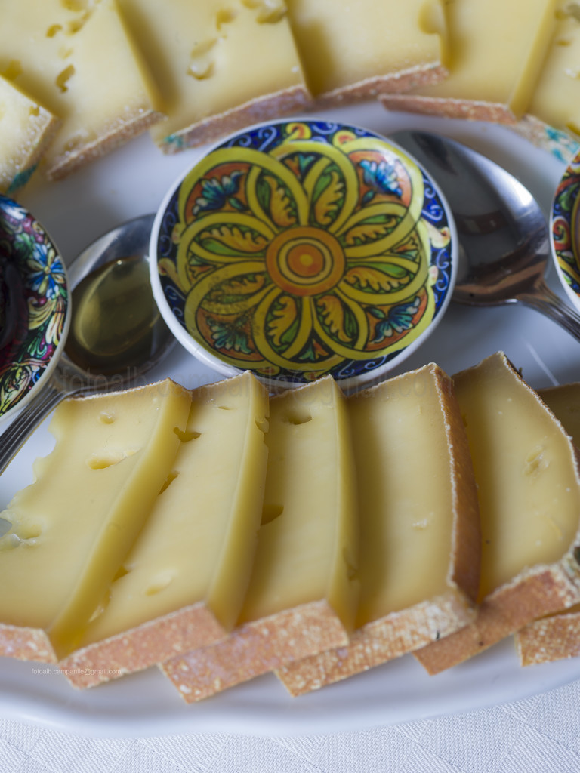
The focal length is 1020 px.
- narrower than 0.17 meters, the floral patterned bowl at (303, 254)? Return JSON.
- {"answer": true}
- If I'm looking through this camera, how far away is the floral patterned bowl at (303, 254) (metres)? Return JSON.
- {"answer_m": 0.29}
- Need depth of the pale yellow cheese wedge at (407, 527) from the camera. Give it in metres. Return JSON.
- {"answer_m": 0.23}
